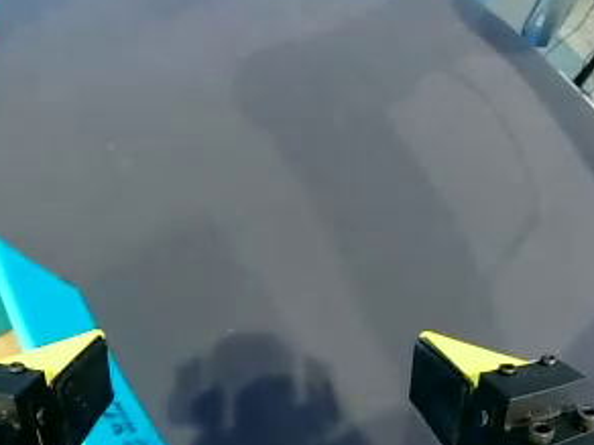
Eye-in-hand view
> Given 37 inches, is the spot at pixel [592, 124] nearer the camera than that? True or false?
True
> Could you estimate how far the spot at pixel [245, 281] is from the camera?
14.6 inches
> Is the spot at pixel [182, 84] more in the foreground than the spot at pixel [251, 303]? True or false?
False
